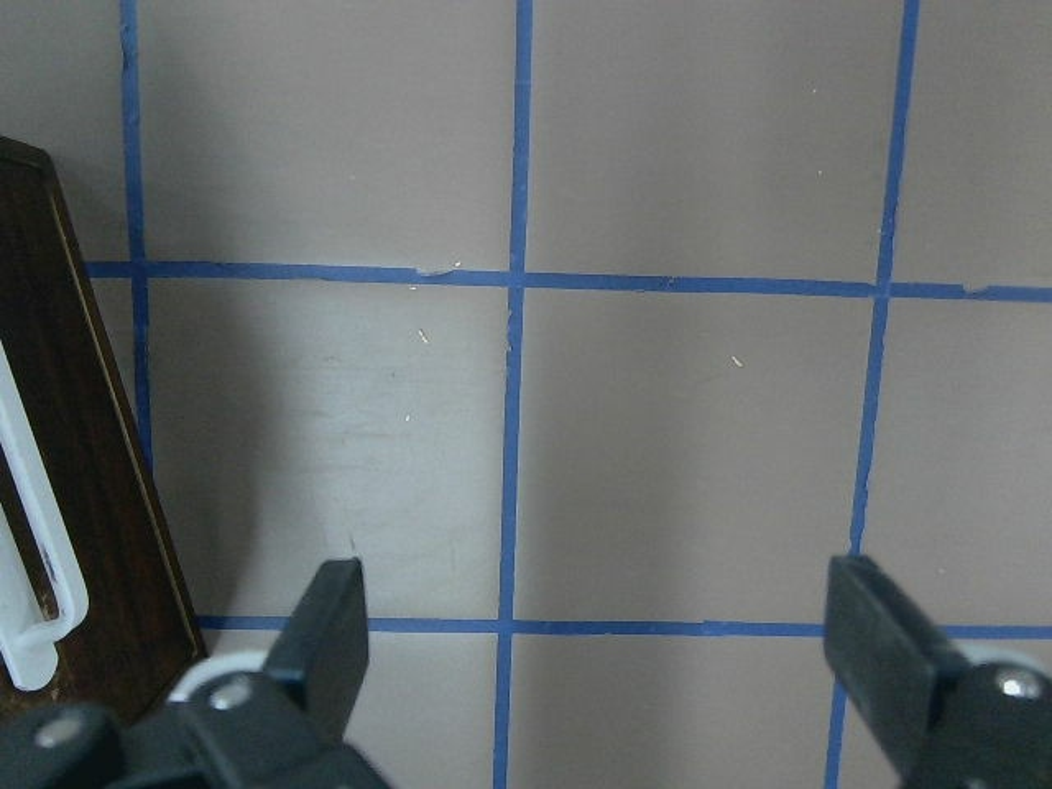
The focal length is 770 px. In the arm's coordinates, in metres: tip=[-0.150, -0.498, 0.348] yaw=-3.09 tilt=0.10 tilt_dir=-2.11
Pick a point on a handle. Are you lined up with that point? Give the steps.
Handle: at (27, 633)
Spot straight below the gripper: (541, 383)
Error right in the image: about -0.232 m
Error up in the image: about -0.086 m
Image right, in the arm's axes = (cos(yaw), sin(yaw)) = (cos(-3.09), sin(-3.09)) = (-0.999, -0.052)
Image up, in the arm's axes = (-sin(yaw), cos(yaw)) = (0.052, -0.999)
Move = error right * image right + error up * image up = -0.232 * (-0.999, -0.052) + (-0.086) * (0.052, -0.999) = (0.227, 0.098) m
Target = tip + move = (-0.150, -0.498) + (0.227, 0.098) = (0.077, -0.400) m
Distance to move = sqrt(0.227^2 + 0.098^2) = 0.247 m
Lined up (within 0.02 m)? 0.247 >= 0.02, so no
